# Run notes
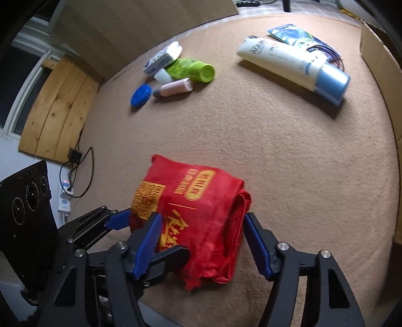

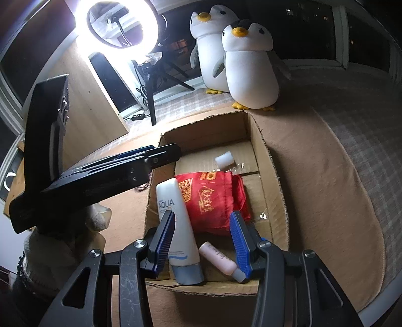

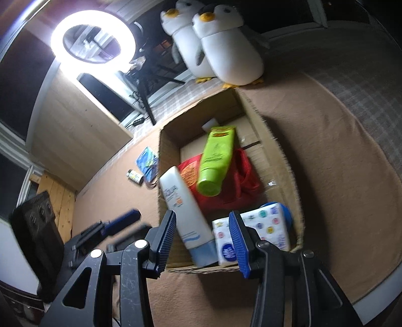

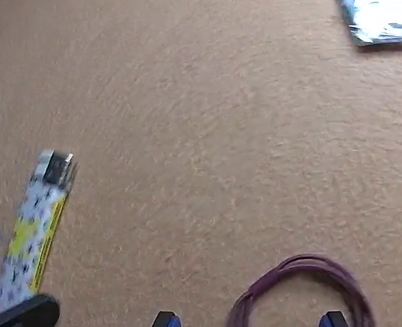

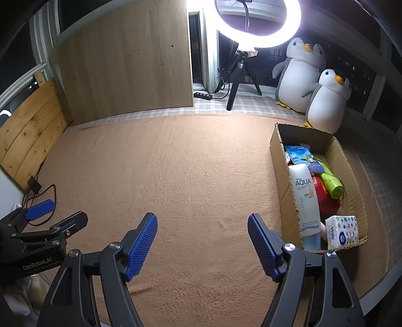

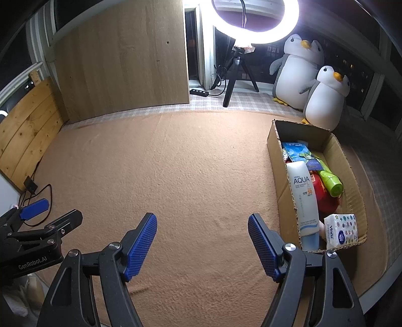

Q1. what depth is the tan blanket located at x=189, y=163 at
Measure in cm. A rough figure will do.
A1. 31 cm

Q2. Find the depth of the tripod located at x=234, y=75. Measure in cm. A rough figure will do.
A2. 39 cm

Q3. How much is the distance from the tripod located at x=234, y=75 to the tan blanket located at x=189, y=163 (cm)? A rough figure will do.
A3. 31 cm

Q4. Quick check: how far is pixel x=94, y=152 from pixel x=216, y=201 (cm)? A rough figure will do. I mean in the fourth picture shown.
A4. 7 cm

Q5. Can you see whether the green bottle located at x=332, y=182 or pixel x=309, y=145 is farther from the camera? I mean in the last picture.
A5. pixel x=309, y=145

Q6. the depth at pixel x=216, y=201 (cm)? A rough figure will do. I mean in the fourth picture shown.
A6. 15 cm

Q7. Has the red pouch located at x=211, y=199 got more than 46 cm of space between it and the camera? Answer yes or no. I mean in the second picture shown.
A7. no

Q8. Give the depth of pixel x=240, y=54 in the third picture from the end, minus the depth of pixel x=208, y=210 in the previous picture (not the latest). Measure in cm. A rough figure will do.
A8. -8 cm

